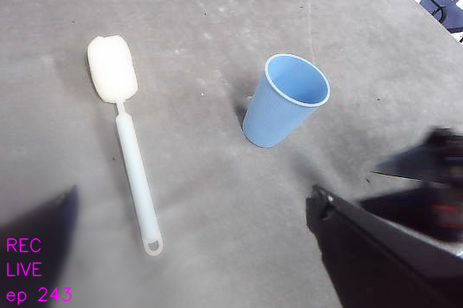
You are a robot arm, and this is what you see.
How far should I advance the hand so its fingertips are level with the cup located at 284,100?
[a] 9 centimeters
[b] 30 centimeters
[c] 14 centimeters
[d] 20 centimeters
[b]
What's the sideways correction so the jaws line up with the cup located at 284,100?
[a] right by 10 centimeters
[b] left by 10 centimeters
[a]
